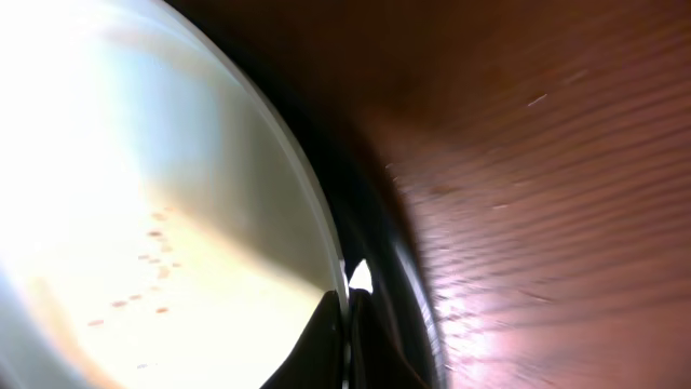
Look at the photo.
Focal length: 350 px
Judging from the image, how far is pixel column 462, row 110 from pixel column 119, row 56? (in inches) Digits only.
5

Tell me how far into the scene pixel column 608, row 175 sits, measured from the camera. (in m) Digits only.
0.12

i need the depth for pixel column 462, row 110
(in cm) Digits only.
12

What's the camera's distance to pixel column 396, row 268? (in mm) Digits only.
142

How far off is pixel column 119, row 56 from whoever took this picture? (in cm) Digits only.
13

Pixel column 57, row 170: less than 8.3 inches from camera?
Yes.

